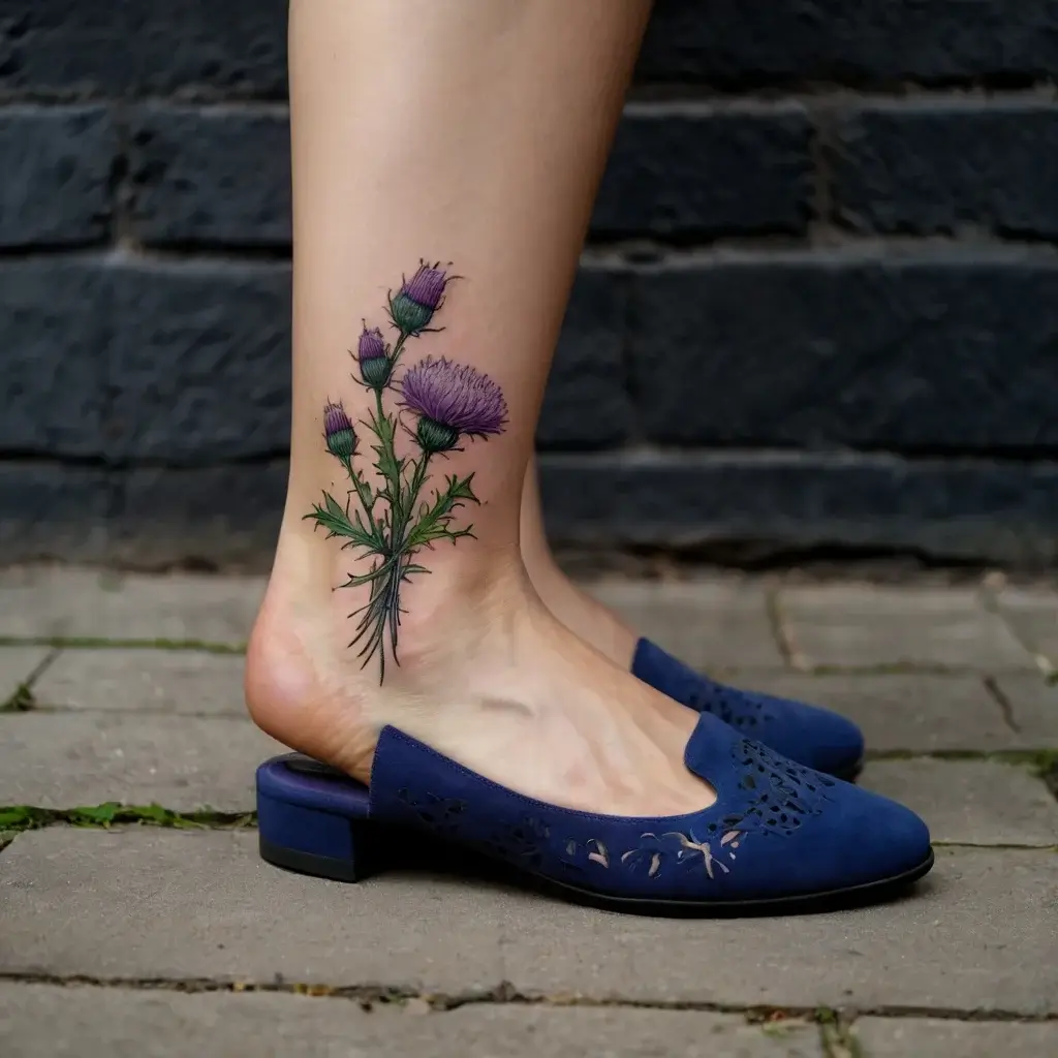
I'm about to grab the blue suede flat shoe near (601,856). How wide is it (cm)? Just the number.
8.3
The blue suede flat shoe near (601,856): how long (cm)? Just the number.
25.5
